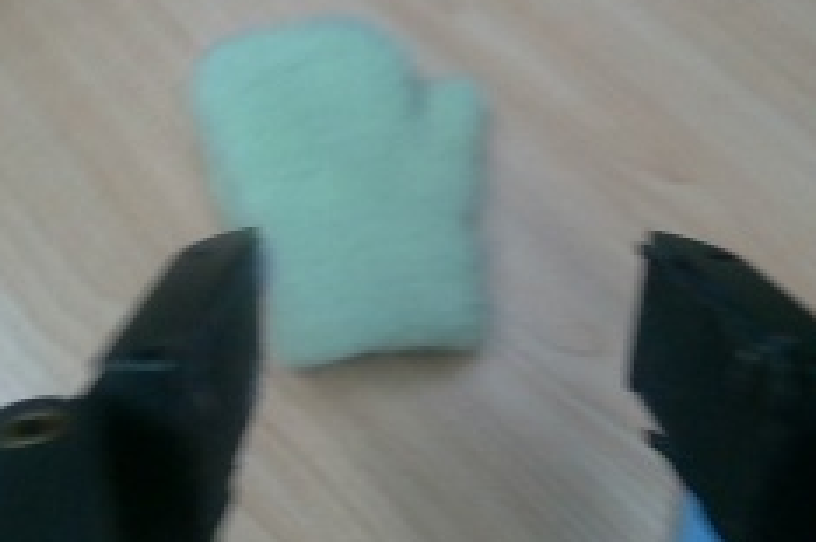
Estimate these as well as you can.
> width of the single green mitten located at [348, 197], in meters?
0.080 meters
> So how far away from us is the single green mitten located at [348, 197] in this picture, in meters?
0.218 meters
